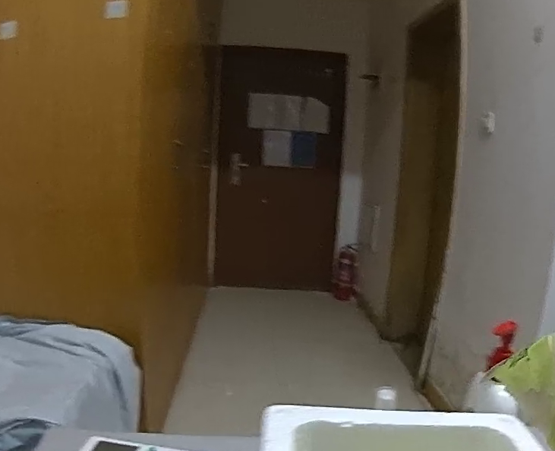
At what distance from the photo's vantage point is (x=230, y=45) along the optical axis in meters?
3.725

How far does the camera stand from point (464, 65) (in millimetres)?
1997

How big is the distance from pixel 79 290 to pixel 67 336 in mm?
151

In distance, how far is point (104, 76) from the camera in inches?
49.59

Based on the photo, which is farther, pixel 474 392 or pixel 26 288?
pixel 26 288

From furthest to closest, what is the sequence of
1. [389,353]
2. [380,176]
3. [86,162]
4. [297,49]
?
[297,49]
[380,176]
[389,353]
[86,162]

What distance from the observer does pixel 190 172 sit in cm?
248.5

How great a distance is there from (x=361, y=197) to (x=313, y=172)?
44.3 cm

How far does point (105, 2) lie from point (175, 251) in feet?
3.786

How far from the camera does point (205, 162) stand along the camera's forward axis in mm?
3174

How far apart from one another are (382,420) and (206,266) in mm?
3323

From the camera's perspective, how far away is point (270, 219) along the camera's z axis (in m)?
3.918

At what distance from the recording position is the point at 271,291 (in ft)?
12.857

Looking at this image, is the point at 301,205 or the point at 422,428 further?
the point at 301,205

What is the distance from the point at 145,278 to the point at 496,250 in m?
1.286

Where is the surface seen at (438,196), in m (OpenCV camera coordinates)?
(0.886, -0.189, 2.498)

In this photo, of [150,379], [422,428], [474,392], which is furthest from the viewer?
[150,379]

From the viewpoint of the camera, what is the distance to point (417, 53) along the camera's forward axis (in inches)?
105.57

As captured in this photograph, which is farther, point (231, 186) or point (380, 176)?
point (231, 186)

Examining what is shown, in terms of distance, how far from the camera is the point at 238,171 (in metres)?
3.855

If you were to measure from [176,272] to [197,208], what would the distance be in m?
0.833

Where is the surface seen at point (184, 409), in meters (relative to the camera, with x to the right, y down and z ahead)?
(-0.411, 0.805, 1.923)

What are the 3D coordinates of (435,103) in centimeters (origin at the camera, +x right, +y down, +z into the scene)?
(95.7, -78.1, 270.8)
